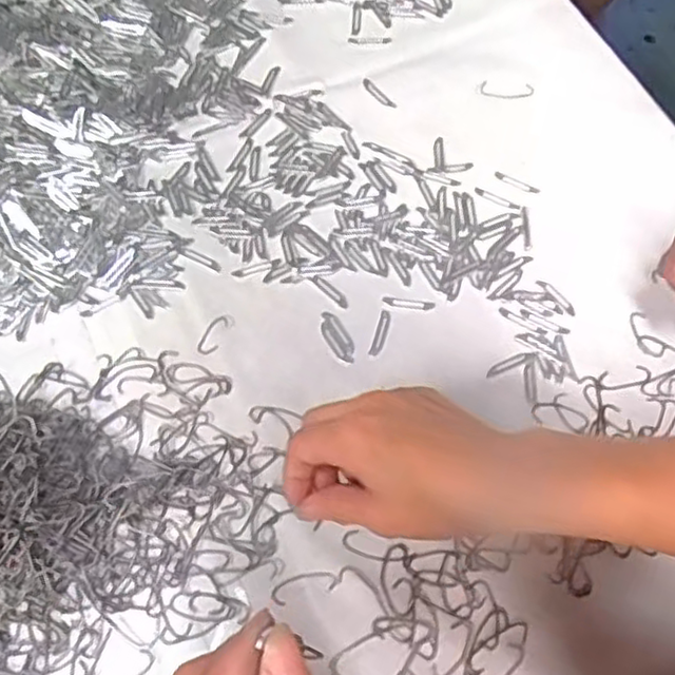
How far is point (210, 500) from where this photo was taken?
42.5 cm

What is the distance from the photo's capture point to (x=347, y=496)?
35.5 cm

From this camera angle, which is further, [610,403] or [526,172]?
[526,172]

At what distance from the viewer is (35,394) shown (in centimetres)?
44.8

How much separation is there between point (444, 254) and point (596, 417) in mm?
145

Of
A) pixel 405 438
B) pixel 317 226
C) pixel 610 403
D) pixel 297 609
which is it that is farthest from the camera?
pixel 317 226

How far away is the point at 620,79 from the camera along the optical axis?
0.560m

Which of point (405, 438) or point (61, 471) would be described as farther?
point (61, 471)

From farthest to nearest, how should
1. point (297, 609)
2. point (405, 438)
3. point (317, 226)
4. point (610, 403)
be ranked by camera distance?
1. point (317, 226)
2. point (610, 403)
3. point (297, 609)
4. point (405, 438)

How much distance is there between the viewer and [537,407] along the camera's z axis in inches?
17.79

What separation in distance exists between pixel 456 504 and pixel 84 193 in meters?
0.343

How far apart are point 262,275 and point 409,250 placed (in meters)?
0.103

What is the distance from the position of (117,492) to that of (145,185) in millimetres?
221

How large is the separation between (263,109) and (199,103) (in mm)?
49

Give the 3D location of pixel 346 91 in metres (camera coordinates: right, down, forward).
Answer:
(0.007, -0.188, 0.552)

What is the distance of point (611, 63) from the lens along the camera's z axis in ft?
1.860

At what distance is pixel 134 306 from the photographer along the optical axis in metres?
0.478

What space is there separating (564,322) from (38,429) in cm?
33.4

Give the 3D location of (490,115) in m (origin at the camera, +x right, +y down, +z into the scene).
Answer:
(0.116, -0.168, 0.546)

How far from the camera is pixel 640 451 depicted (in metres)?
0.305

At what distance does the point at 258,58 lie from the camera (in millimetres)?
565

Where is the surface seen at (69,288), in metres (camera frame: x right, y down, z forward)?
(-0.178, -0.033, 0.479)

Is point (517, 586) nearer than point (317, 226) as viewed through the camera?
Yes
